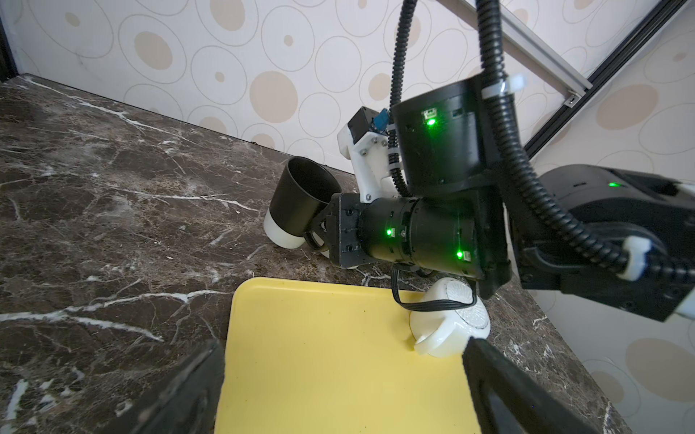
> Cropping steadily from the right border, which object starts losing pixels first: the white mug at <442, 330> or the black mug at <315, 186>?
the white mug
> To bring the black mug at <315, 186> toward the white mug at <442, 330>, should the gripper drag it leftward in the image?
no
